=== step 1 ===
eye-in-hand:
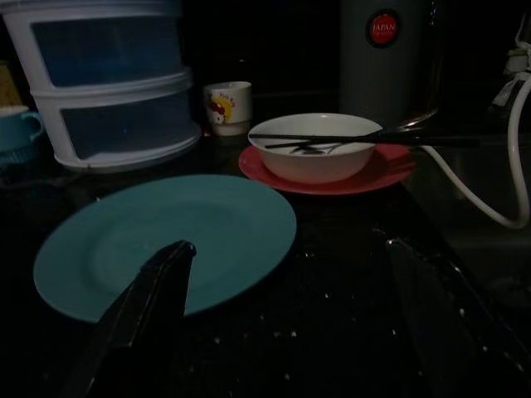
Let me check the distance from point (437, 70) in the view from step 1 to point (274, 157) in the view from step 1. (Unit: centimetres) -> around 36.1cm
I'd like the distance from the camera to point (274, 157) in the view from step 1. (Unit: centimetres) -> around 36.2cm
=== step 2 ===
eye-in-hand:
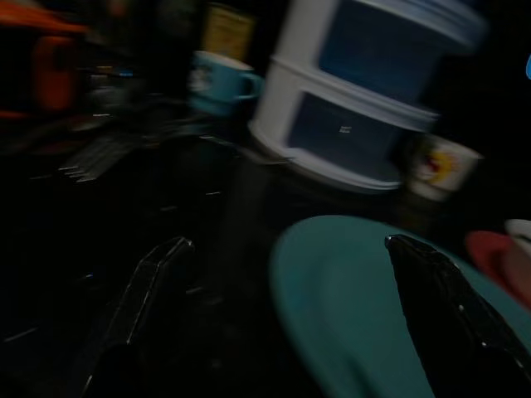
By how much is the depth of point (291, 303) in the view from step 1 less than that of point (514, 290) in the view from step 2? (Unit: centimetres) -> 6.9cm
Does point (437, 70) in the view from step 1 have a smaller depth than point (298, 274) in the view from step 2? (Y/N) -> N
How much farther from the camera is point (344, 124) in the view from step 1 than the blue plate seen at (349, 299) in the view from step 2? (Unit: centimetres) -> 21.7cm
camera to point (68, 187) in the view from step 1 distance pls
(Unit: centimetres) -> around 44.8cm
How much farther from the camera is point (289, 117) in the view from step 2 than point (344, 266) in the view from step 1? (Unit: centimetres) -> 15.2cm
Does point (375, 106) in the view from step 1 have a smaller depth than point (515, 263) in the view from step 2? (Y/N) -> N
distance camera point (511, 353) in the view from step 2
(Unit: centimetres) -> around 6.2cm
